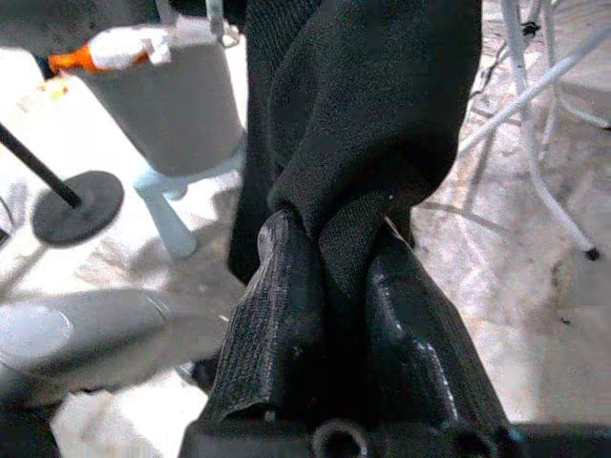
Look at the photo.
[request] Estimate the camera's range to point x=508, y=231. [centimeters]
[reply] 97.2
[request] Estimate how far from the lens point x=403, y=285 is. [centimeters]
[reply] 6.1
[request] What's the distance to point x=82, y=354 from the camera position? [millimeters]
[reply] 306
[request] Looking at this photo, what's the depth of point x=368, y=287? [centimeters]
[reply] 6.5
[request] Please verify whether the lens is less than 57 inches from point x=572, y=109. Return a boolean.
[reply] true
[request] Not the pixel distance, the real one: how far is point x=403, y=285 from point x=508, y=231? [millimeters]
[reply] 1037
